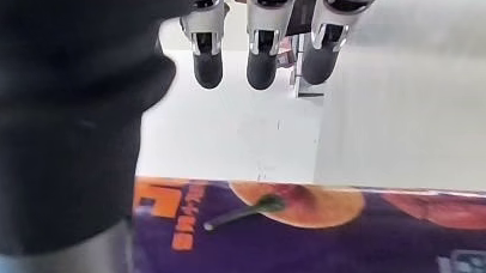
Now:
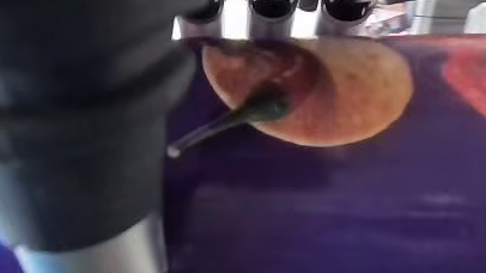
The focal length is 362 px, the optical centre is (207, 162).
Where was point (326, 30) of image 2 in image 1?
on the gripper
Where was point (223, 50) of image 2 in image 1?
moved
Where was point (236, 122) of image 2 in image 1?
moved
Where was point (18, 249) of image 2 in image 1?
on the gripper
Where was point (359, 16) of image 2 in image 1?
on the gripper
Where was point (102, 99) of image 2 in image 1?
on the gripper
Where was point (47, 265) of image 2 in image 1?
on the gripper
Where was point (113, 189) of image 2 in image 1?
on the gripper
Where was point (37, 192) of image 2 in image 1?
on the gripper
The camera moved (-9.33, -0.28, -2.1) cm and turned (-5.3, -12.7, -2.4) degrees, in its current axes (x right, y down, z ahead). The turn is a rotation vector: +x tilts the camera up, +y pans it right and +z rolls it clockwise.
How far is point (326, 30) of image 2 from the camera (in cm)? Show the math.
Match in image 1: it moves with the camera, so can't triangulate
Depth by eye: about 11.4 cm
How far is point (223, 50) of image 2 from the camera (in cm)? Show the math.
Match in image 1: it moved, so can't triangulate
Depth by eye: about 9.3 cm
